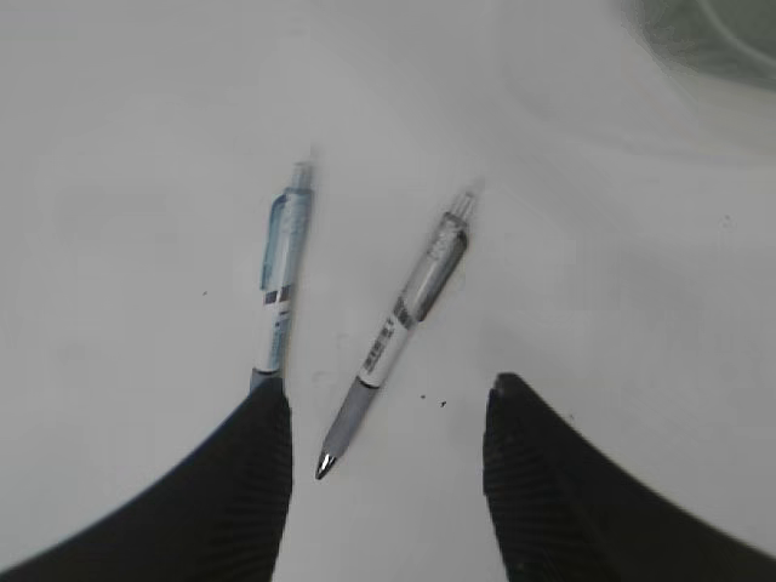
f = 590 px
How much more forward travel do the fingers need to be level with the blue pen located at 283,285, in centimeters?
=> 14.0
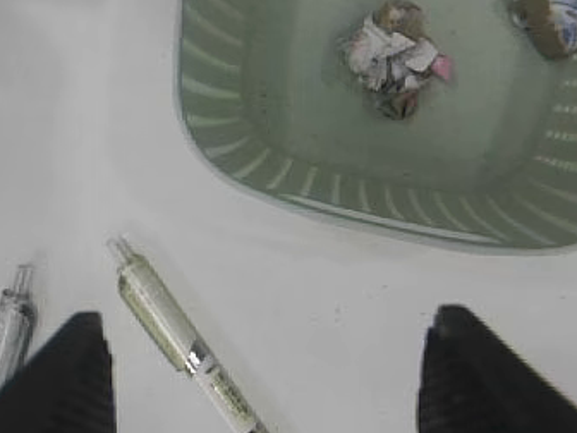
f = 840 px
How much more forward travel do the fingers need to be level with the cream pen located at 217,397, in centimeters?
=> 16.6
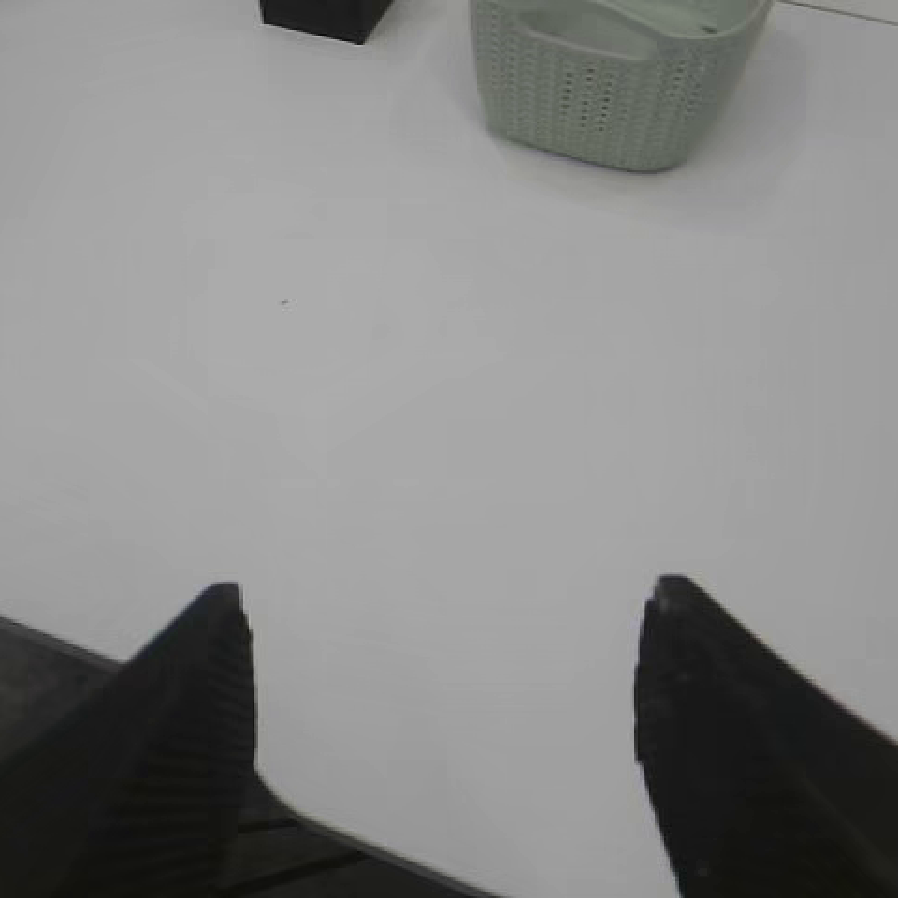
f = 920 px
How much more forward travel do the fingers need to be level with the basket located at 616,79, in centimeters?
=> 38.8
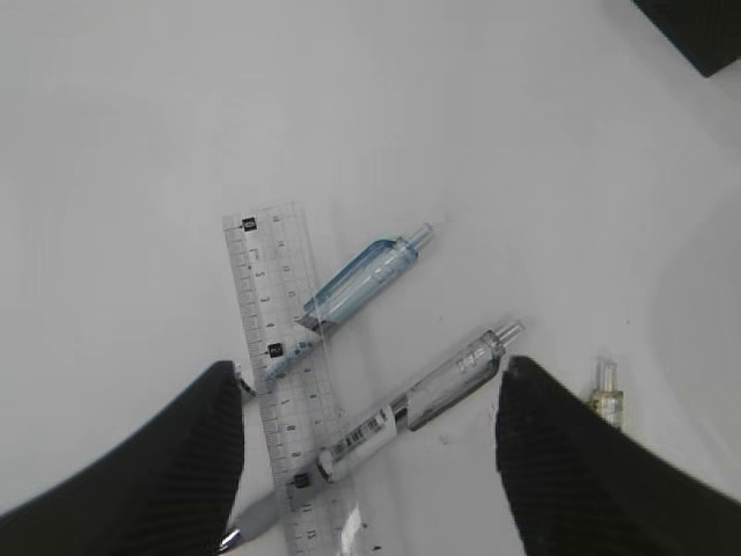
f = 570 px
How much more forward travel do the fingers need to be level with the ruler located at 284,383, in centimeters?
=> 8.5
